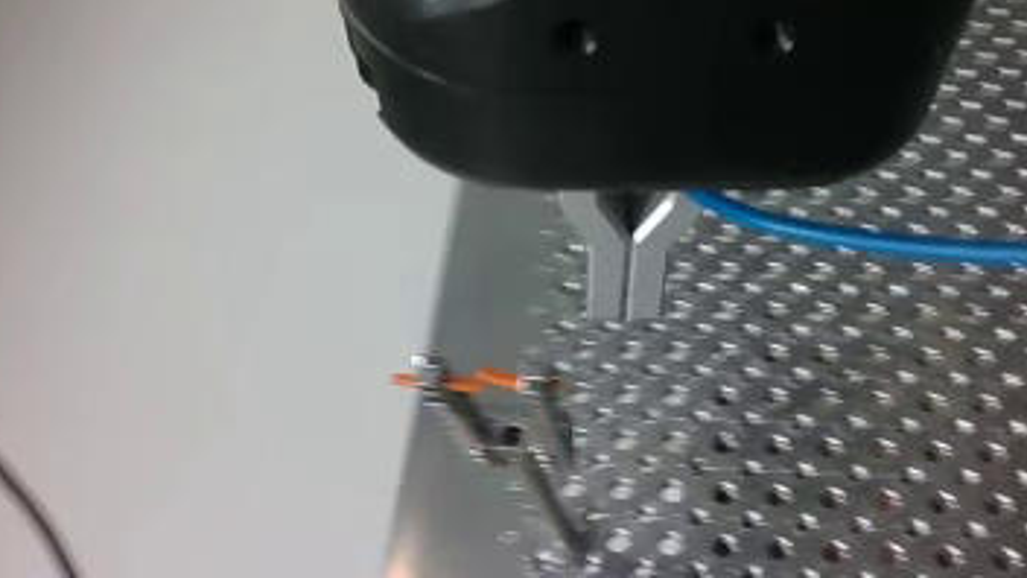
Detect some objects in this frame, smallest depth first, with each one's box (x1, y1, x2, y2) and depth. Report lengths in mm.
1. metal post: [522, 374, 575, 470]; 224 mm
2. metal post: [411, 356, 508, 467]; 229 mm

